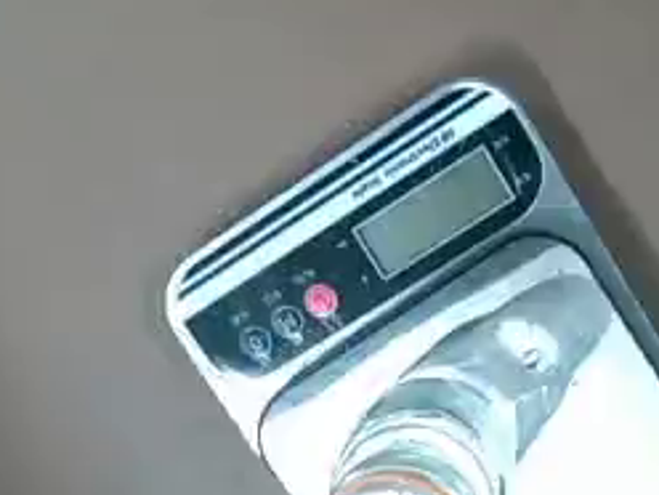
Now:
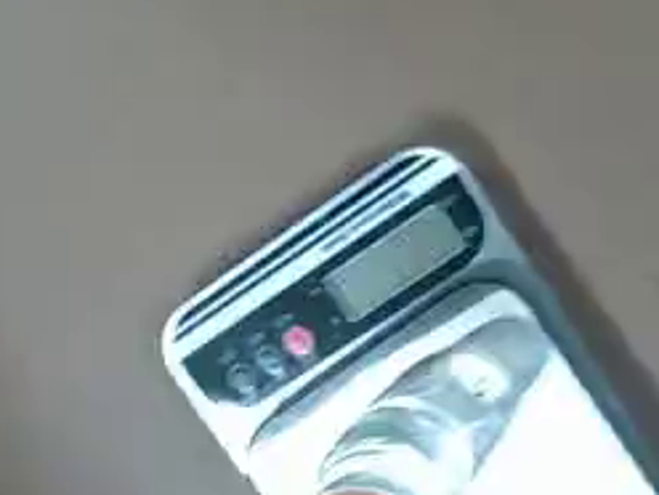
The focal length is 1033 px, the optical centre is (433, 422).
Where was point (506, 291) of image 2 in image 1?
[562, 247]
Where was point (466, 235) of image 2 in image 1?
[518, 182]
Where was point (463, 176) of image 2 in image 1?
[518, 114]
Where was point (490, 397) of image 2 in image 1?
[540, 369]
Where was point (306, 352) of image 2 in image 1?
[330, 314]
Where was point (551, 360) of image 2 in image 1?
[610, 328]
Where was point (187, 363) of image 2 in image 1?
[193, 324]
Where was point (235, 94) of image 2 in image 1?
[255, 17]
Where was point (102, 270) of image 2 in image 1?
[99, 217]
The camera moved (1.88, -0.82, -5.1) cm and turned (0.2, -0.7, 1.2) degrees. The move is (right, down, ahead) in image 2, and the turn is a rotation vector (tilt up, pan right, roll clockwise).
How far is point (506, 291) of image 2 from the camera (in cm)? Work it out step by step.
Match in image 1: (562, 247)
Lens distortion: small
With the camera's turn undone = (562, 247) rotated by (-0.2, 0.7, -1.2) degrees = (571, 248)
Disparity in x = 571 - 506 = 65 px
Pixels from centre = 571 - 433 = 138 px
Depth = (focal length × move right - pixels from centre × move ahead) / disparity = (1033 × 1.88 - 138 × (-5.1)) / 65 = (1942.04 - (-703.8)) / 65 = 2645.84 / 65 = 40.7 cm
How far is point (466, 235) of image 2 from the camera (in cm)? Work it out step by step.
Match in image 1: (518, 182)
Lens distortion: small
With the camera's turn undone = (518, 182) rotated by (-0.2, 0.7, -1.2) degrees = (526, 184)
Disparity in x = 526 - 466 = 60 px
Pixels from centre = 526 - 433 = 93 px
Depth = (focal length × move right - pixels from centre × move ahead) / disparity = (1033 × 1.88 - 93 × (-5.1)) / 60 = (1942.04 - (-474.3)) / 60 = 2416.34 / 60 = 40.3 cm
